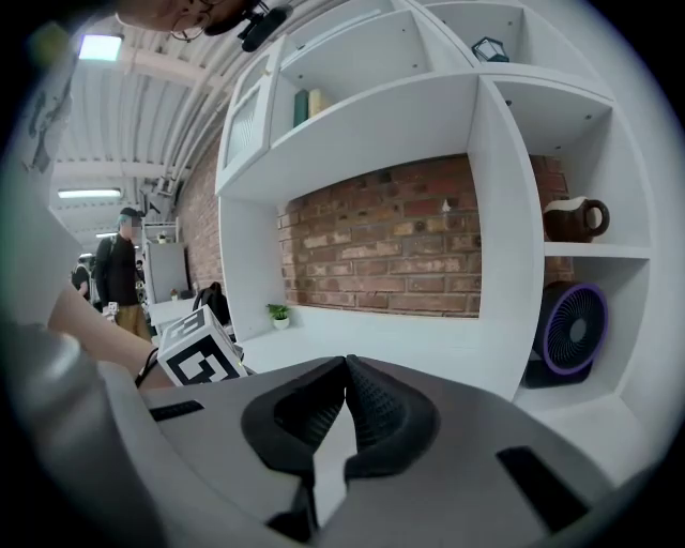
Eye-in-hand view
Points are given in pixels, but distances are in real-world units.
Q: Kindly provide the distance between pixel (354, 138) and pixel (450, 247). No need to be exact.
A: The Euclidean distance from pixel (354, 138) to pixel (450, 247) measures 389 millimetres.
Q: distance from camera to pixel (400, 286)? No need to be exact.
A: Relative to the camera, pixel (400, 286) sits at a depth of 518 millimetres.
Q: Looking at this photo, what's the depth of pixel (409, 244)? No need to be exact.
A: The estimated depth of pixel (409, 244) from the camera is 488 millimetres.
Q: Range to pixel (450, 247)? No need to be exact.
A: From the lens, pixel (450, 247) is about 430 millimetres away.
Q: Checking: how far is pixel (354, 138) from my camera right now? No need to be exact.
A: The estimated depth of pixel (354, 138) from the camera is 290 millimetres.
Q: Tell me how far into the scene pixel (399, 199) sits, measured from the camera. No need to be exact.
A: From the viewpoint of this photo, pixel (399, 199) is 481 millimetres away.
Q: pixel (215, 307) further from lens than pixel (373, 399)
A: yep
